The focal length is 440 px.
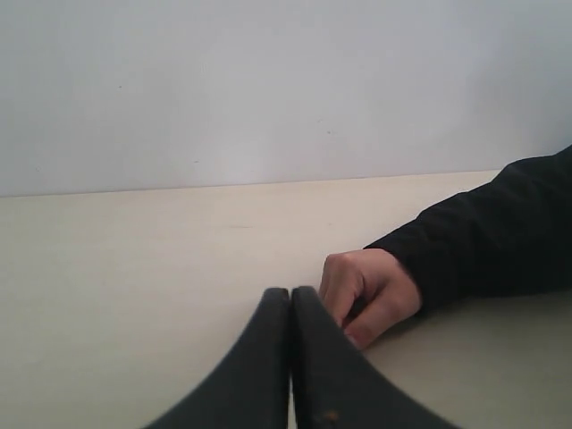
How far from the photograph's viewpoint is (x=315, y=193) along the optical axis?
2.121 feet

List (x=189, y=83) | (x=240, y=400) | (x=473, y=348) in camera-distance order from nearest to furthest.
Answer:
(x=240, y=400) < (x=473, y=348) < (x=189, y=83)

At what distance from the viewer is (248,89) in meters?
0.619

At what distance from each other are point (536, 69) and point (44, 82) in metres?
0.679

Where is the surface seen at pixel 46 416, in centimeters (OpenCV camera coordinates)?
(-17.6, 16.2, 32.8)

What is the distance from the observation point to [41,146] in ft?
2.098

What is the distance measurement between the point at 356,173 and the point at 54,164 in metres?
0.452

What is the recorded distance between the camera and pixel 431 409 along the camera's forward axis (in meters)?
0.320

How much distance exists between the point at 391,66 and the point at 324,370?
59.3 cm

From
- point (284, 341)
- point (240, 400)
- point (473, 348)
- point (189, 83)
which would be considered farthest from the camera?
point (189, 83)

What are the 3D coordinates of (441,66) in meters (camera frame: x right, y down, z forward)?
(0.217, -0.182, 0.616)

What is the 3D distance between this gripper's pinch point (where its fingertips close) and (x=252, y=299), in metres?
0.326

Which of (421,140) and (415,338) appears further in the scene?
(421,140)

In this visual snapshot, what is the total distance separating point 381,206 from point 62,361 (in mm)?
413

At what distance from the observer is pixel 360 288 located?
34.4 cm

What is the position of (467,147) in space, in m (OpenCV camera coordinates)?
(0.280, -0.076, 0.678)

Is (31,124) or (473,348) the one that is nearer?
(473,348)

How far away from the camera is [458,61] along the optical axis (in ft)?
2.016

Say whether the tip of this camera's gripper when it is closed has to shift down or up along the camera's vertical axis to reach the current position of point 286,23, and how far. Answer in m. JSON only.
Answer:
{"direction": "up", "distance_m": 0.262}

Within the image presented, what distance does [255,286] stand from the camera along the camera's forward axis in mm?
456

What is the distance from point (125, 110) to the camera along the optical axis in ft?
2.042

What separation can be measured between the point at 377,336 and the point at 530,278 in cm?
14.3

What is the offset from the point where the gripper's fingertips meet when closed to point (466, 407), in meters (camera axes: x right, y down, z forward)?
(0.129, 0.118, 0.201)

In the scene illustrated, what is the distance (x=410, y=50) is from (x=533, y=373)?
42.6cm

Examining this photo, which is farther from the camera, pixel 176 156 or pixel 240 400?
pixel 176 156

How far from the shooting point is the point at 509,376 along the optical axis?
344 mm

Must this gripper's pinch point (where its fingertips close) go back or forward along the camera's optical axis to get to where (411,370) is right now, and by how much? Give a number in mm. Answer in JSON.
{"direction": "forward", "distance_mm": 232}
